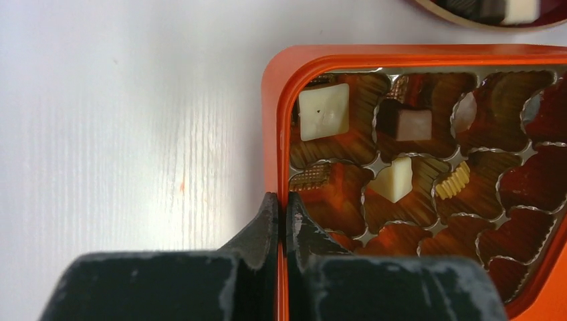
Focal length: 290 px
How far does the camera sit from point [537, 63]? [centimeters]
The camera is 13.4 centimeters from point [537, 63].
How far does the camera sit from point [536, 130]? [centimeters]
The camera is 16.5 centimeters from point [536, 130].
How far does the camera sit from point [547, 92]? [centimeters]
The camera is 15.8 centimeters from point [547, 92].
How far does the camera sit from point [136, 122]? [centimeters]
The camera is 21.3 centimeters from point [136, 122].
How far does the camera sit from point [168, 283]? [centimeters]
The camera is 3.2 centimeters from point [168, 283].
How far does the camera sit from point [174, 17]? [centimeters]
The camera is 20.5 centimeters from point [174, 17].
